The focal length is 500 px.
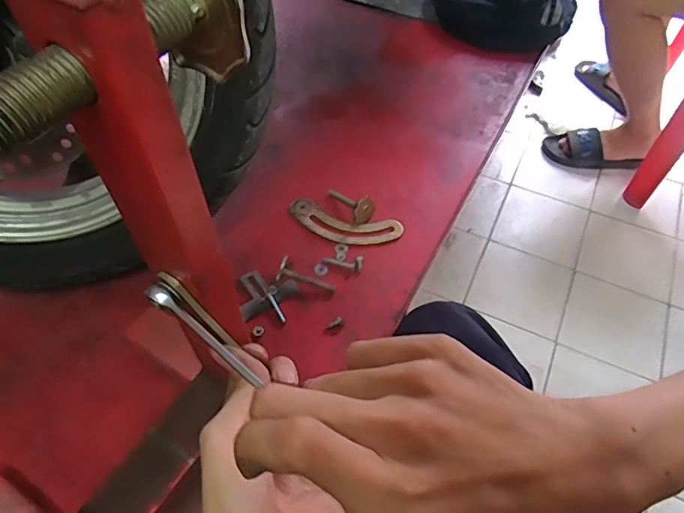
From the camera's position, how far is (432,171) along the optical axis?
0.645 metres

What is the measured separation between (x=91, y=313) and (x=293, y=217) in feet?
0.777

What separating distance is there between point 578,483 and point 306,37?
0.802 m

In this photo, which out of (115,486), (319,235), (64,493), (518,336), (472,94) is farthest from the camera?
(518,336)

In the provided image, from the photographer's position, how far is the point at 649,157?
4.200 ft

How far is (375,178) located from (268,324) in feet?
0.799

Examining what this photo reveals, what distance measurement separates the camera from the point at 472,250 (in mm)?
1175

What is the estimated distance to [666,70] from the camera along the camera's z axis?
1136 millimetres

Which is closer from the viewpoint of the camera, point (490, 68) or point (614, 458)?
point (614, 458)

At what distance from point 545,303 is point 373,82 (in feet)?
2.079

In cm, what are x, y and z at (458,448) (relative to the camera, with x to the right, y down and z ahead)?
(4.0, 6.6, 17.2)

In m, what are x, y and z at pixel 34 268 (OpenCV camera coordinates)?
(-0.297, 0.011, 0.483)

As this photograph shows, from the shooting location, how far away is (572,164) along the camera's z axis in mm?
1347

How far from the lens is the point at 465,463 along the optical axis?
6.75 inches

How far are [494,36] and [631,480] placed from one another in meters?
0.743

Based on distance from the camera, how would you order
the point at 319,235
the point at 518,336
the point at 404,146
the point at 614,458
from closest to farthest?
the point at 614,458
the point at 319,235
the point at 404,146
the point at 518,336

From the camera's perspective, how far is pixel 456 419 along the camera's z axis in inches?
6.98

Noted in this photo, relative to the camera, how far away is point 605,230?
121.8 centimetres

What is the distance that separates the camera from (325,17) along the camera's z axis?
0.863 meters

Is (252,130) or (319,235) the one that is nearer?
(252,130)

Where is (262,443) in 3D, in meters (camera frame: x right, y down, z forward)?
(-0.024, 0.057, 0.152)

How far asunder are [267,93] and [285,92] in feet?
1.025

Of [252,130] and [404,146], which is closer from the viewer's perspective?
[252,130]
